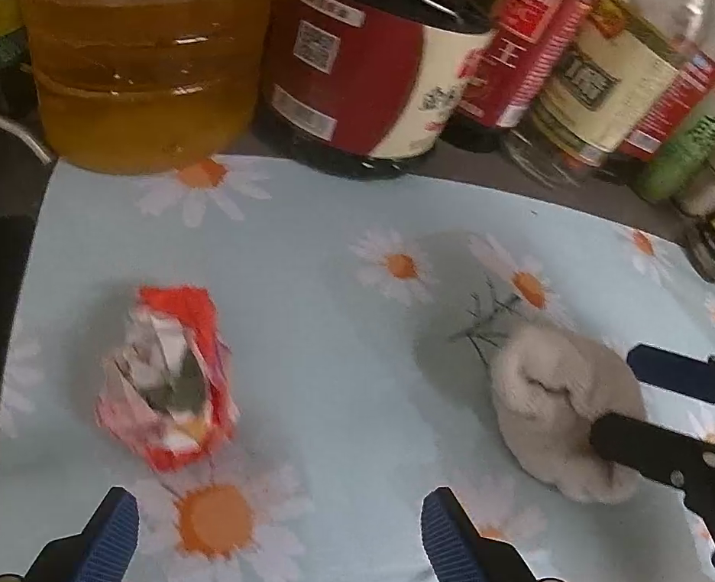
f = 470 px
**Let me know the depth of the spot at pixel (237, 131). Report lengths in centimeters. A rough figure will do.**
23 cm, roughly.

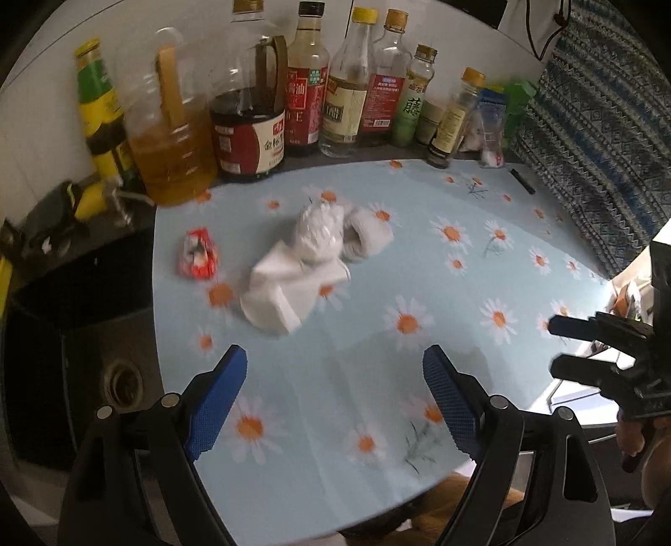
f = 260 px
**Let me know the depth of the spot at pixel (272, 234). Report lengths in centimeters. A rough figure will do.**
29 cm, roughly.

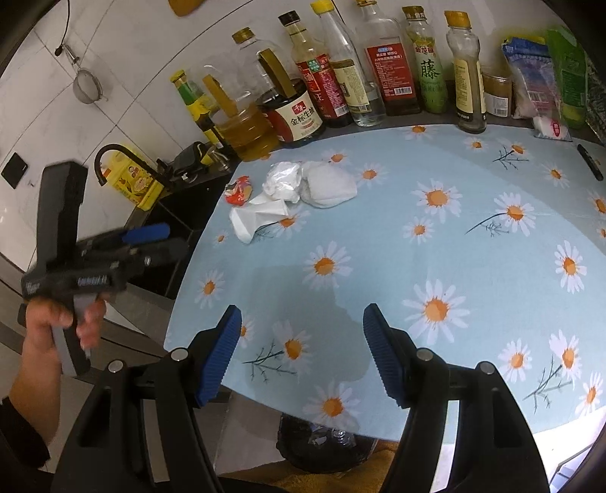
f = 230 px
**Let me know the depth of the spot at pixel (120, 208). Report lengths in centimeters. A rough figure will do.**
62 cm, roughly.

